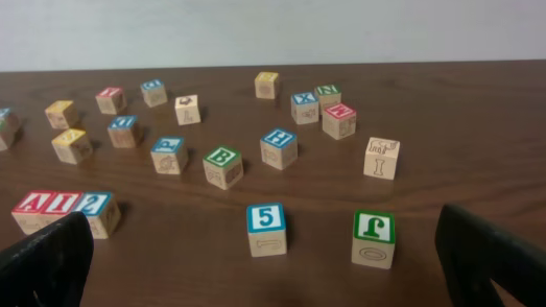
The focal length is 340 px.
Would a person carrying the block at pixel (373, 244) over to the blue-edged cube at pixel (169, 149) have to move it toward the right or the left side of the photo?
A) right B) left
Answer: B)
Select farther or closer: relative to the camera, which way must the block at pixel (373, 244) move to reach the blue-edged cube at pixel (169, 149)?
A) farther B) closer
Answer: A)
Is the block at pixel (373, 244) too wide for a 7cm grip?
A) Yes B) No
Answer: B)
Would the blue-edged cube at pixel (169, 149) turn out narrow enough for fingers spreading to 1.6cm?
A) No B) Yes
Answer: A)
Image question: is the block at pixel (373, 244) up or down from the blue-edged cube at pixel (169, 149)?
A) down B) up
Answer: A)
